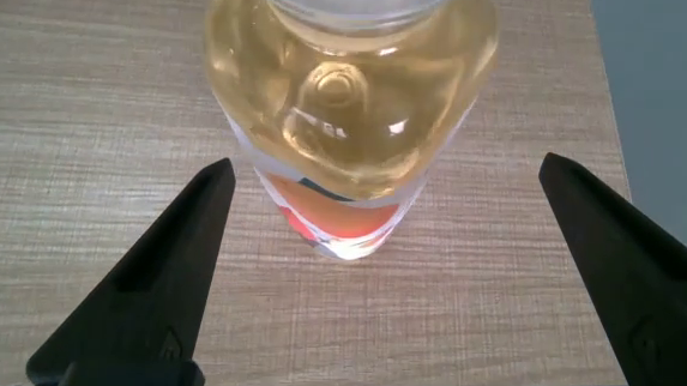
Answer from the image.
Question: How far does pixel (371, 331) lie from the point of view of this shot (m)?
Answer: about 0.189 m

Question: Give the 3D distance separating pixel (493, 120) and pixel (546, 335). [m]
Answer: about 0.119 m

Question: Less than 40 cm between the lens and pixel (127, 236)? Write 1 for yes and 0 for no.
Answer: 1

